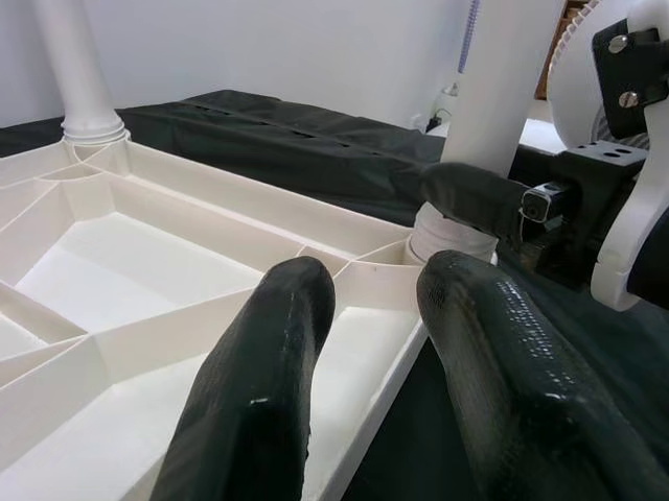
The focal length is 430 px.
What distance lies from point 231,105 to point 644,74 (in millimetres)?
522

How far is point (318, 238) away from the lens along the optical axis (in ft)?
0.928

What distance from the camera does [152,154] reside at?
336mm

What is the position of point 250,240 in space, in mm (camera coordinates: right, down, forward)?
(-54, -5, 268)

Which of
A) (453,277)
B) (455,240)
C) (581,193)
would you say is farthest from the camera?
(455,240)

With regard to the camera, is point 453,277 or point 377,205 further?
point 377,205

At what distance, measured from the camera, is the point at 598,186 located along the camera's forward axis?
15.1 centimetres

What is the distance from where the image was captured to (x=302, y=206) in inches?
11.12

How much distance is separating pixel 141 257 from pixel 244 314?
0.770 ft

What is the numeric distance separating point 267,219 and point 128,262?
0.306ft

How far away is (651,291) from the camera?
0.146 m

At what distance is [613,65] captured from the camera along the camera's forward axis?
15.2 centimetres

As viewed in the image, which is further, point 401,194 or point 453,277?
point 401,194

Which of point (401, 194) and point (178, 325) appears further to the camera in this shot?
point (401, 194)

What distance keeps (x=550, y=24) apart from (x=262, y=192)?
192mm

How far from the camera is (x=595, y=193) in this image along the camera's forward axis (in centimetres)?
15.2

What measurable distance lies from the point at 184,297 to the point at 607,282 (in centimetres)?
20.6

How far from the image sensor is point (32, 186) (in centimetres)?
28.2

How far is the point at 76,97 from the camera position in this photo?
0.327 metres

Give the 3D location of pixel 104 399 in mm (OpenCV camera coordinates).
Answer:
(-99, 64, 180)

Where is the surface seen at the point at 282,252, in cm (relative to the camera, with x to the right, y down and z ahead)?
(-3.3, 0.2, 26.0)

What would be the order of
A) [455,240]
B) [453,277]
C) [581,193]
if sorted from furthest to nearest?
[455,240]
[581,193]
[453,277]

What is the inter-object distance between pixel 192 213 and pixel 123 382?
0.127 metres
